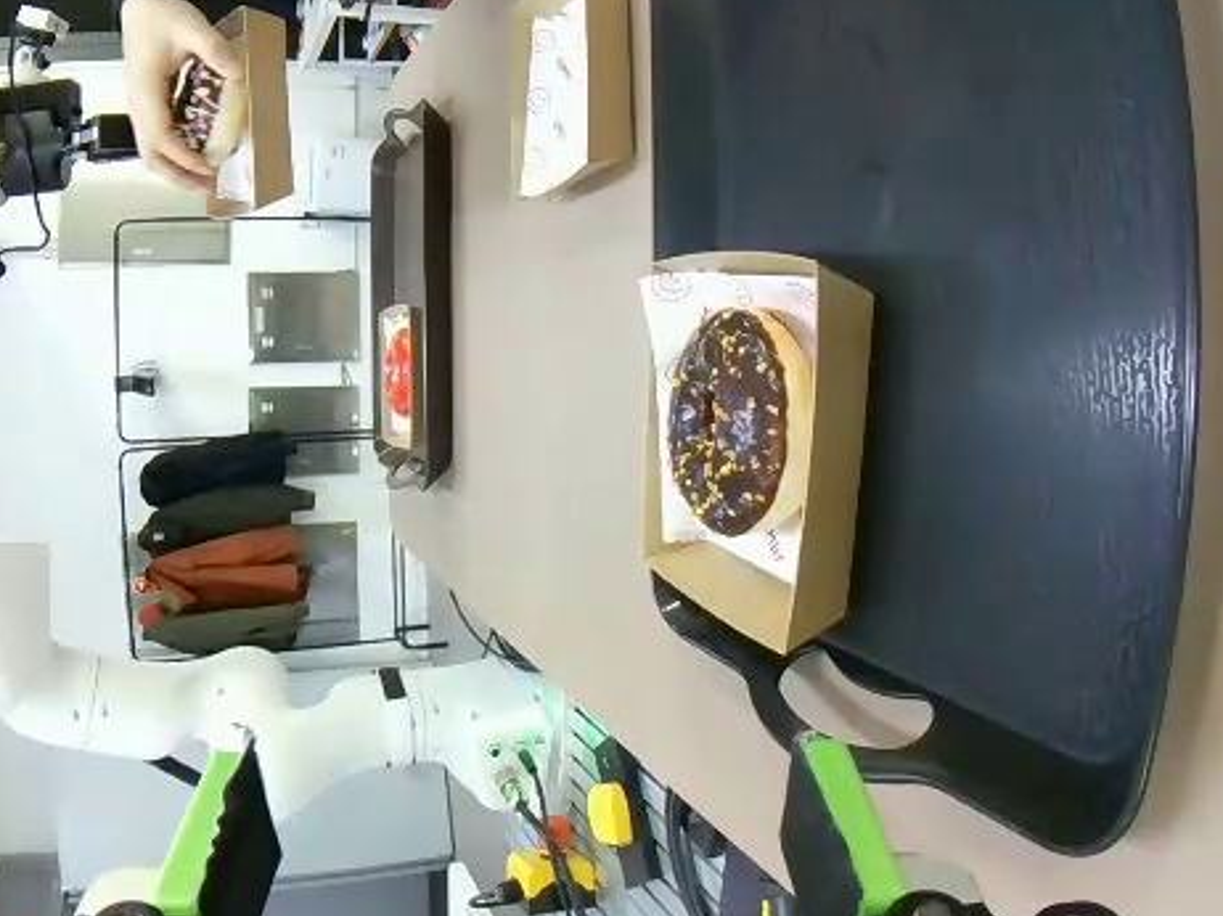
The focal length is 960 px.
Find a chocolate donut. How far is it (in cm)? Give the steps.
Location: (742, 403)
Edge pixels: (731, 536), (747, 312)
Apparent span = √((747 − 731)² + (536 − 312)²) = 225 px
Real span ≈ 9.0 cm
Depth = focal length × real span ÷ apparent span = 960 × 9.0 ÷ 225 = 38.4 cm
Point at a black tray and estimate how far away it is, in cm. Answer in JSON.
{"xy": [917, 54], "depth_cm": 29.3}
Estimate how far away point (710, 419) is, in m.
0.392
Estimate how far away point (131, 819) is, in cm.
402.4
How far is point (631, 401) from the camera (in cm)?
54.9
